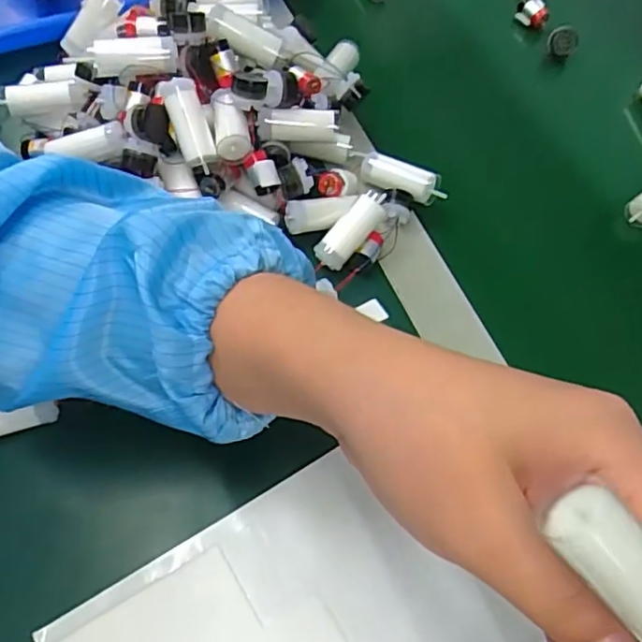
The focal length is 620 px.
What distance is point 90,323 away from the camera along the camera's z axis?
0.802 ft

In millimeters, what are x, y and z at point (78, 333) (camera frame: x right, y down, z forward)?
(-96, 5, 245)

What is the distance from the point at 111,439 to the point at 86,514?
40mm

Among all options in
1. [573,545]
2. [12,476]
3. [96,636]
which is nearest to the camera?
[573,545]

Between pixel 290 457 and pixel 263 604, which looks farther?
pixel 290 457

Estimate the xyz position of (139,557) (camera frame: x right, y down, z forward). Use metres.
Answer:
(-0.093, 0.121, 0.318)

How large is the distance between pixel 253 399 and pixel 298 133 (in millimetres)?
216

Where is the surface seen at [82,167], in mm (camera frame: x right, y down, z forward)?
(-111, -72, 290)

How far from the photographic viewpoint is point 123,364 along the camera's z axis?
260 mm

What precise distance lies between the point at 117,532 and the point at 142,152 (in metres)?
0.215

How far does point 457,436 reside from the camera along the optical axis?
18.6 cm

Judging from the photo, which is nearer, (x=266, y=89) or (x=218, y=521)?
(x=218, y=521)

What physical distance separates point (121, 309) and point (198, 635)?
0.160 metres

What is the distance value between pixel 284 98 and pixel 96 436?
0.755 feet

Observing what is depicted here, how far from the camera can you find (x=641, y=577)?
0.154m

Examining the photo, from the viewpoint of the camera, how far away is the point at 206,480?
330 millimetres

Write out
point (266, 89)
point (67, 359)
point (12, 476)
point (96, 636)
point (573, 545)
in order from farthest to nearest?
point (266, 89)
point (12, 476)
point (96, 636)
point (67, 359)
point (573, 545)

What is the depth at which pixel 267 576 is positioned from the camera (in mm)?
302

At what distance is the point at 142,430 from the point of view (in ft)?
1.096

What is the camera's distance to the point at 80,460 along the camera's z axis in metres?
0.329

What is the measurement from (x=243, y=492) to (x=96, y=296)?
0.139m

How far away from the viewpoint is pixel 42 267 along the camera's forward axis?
0.854 ft

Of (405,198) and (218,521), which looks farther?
(405,198)
